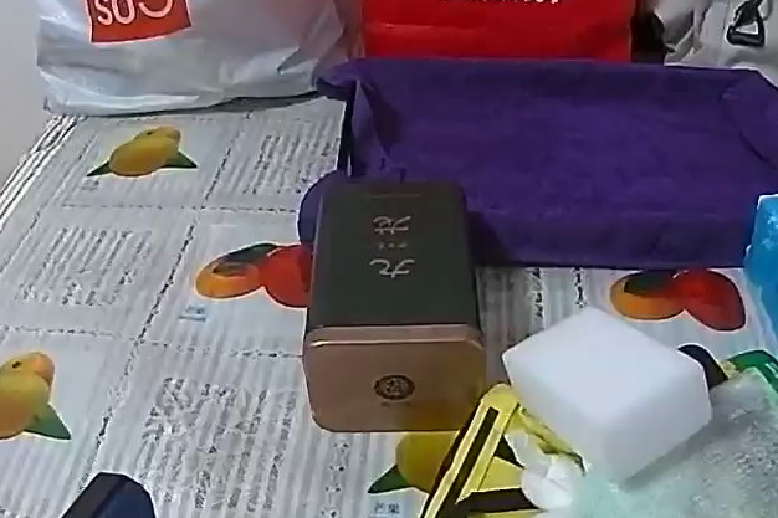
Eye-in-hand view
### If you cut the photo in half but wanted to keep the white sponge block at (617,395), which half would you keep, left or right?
right

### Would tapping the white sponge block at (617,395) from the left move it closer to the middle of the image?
no

